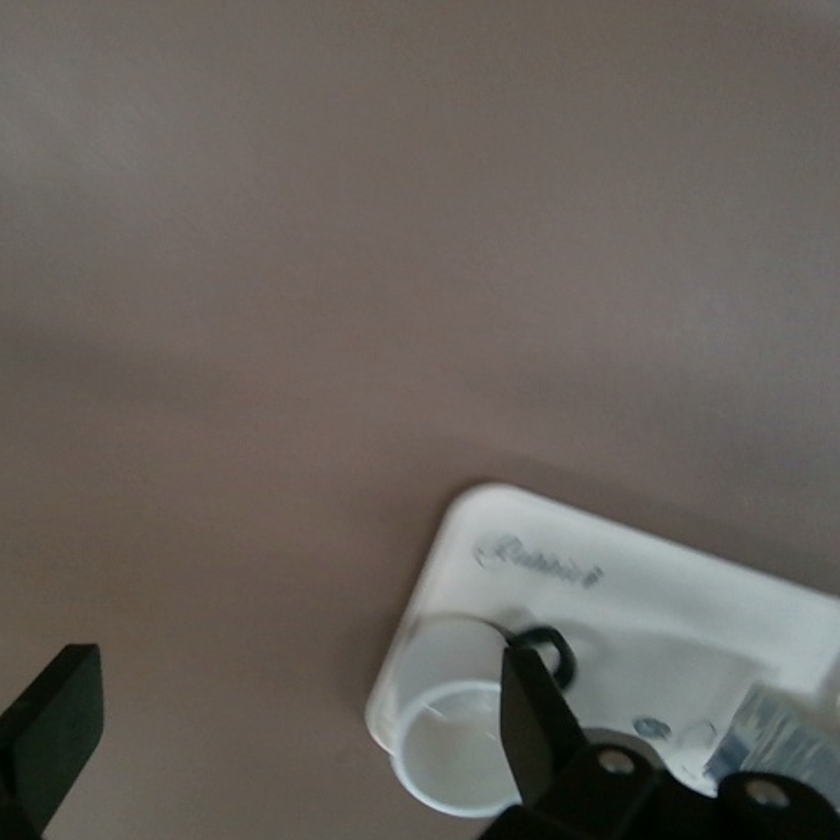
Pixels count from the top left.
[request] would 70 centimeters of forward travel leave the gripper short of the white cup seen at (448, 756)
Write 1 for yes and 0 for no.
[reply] 0
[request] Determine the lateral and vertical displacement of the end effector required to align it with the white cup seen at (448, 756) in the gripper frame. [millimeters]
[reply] right: 80, then down: 182
